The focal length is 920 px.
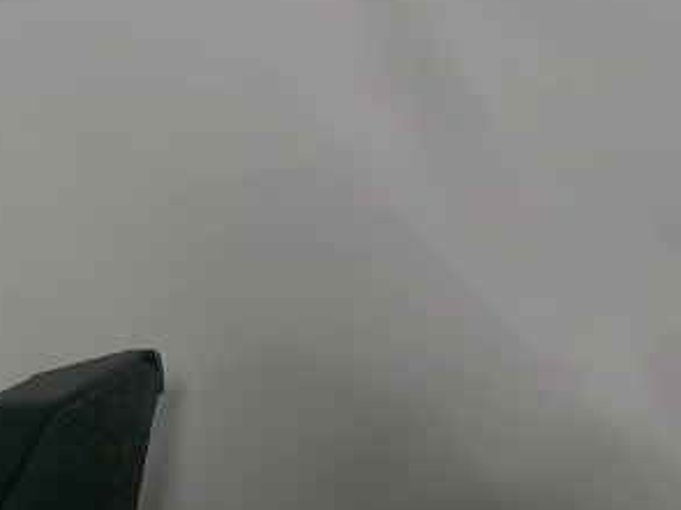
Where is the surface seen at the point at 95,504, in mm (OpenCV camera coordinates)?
(-22, 22, 80)

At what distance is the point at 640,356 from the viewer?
0.409 ft

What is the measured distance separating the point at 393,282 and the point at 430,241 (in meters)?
0.012

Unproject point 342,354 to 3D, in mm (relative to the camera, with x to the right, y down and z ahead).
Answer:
(0, 13, 123)

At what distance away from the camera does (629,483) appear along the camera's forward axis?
4.26 inches

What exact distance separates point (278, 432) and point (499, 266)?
45mm

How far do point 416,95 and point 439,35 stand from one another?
2.6 cm

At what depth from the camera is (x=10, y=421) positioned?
0.074m

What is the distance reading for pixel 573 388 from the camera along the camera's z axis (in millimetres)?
119

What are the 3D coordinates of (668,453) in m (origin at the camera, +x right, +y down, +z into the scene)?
(0.041, 0.025, 0.112)

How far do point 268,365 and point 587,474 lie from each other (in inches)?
1.71

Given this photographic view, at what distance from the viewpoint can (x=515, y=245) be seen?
142 millimetres

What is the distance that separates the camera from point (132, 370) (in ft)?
0.307

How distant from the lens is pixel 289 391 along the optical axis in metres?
0.118

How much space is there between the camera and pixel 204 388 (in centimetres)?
11.8

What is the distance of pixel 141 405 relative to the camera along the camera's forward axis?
0.325 ft
